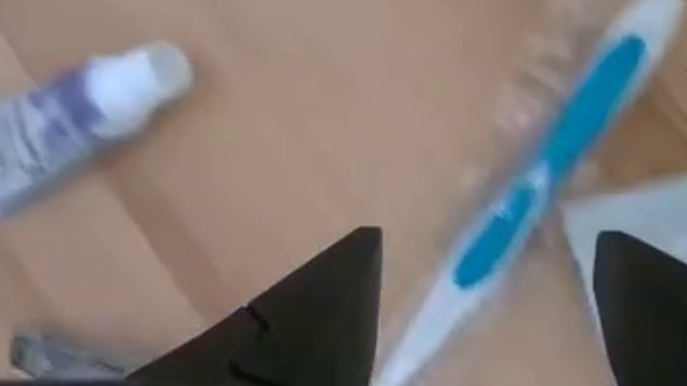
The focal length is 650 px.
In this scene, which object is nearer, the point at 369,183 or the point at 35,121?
the point at 369,183

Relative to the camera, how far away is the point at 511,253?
15.8cm

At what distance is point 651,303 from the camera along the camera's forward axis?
0.260 feet

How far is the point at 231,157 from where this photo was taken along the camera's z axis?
19.3 centimetres

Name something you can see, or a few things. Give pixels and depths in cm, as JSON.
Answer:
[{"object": "wrapped white-and-teal toothbrush", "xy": [549, 169], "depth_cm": 15.1}, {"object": "small toothpaste tube", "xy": [67, 123], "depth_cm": 19.9}, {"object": "folded white packet", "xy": [655, 223], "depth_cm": 14.3}]

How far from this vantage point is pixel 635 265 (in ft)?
0.280

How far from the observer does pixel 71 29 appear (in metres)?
0.213

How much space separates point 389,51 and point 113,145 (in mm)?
94

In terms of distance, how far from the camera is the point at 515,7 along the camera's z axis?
153 mm

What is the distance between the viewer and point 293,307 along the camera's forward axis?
76 mm

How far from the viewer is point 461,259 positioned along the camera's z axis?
0.163 metres

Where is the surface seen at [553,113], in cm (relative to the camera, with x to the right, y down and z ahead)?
(5.1, -1.9, 15.2)

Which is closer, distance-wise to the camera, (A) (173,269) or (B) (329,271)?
(B) (329,271)

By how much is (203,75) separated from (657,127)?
126mm

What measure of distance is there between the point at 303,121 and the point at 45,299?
4.40 inches

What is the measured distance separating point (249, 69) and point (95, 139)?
50 mm

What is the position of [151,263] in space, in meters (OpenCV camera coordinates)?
(-0.057, 0.021, 0.210)
